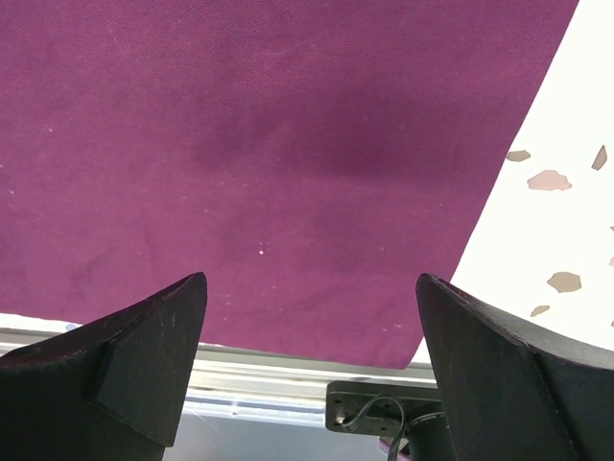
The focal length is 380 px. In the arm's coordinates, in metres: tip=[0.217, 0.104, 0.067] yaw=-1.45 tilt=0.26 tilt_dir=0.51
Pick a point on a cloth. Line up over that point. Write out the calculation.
Cloth: pixel (289, 126)
Going straight down, the gripper lands at: (323, 209)
Offset right in the image: about -0.016 m
Offset up in the image: about 0.043 m
Image right, in the arm's axes = (cos(yaw), sin(yaw)) = (cos(-1.45), sin(-1.45)) = (0.121, -0.993)
Image up, in the arm's axes = (-sin(yaw), cos(yaw)) = (0.993, 0.121)
Move = offset right * image right + offset up * image up = -0.016 * (0.121, -0.993) + 0.043 * (0.993, 0.121) = (0.041, 0.021) m
Target = tip + move = (0.217, 0.104) + (0.041, 0.021) = (0.258, 0.125) m
Length of the move = sqrt(0.041^2 + 0.021^2) = 0.046 m
Lined up before the move (within 0.02 m)? 0.046 >= 0.02, so no
